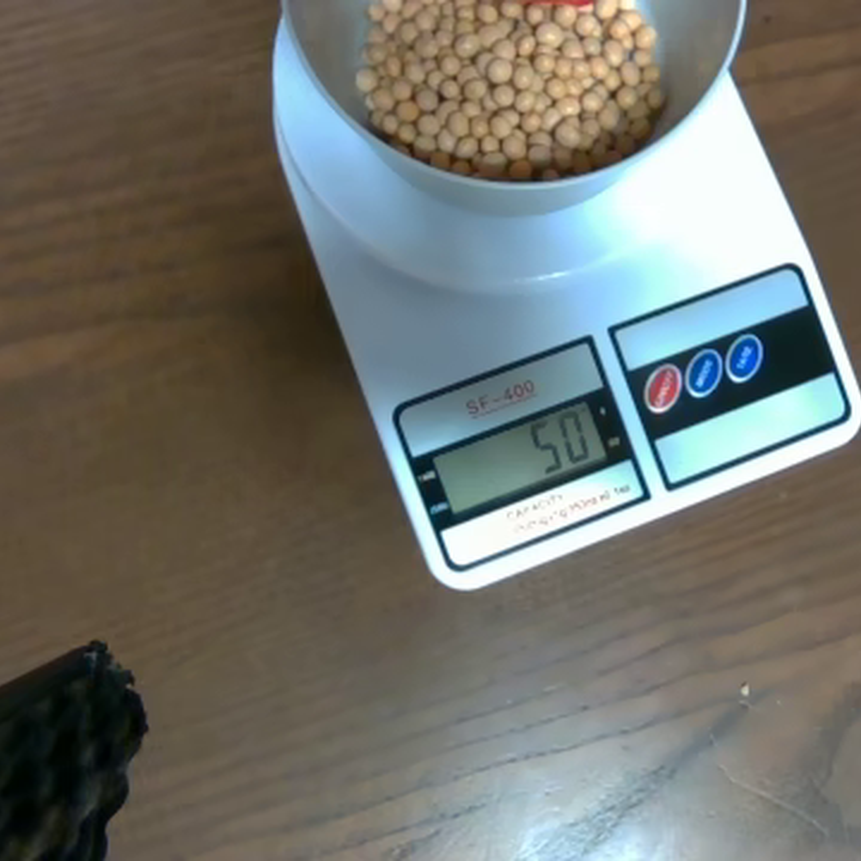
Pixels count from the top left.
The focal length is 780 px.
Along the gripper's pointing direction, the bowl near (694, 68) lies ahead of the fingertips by 163 mm.
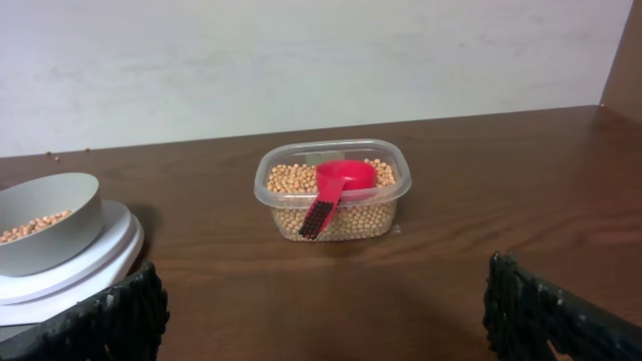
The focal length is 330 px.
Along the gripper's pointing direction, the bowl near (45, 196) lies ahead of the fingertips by 234 mm.
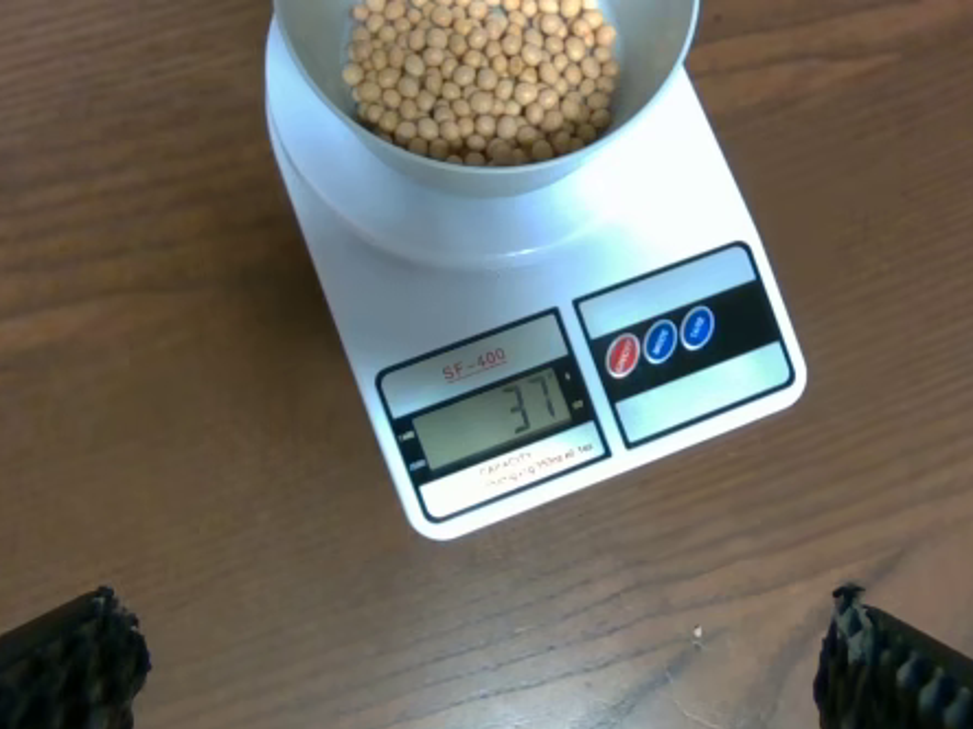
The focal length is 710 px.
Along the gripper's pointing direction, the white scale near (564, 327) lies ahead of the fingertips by 167 mm.
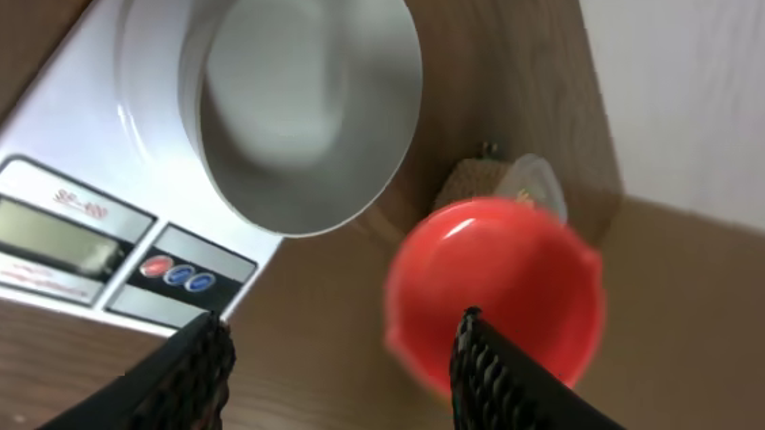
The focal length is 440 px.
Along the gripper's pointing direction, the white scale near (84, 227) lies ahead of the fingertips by 99 mm.
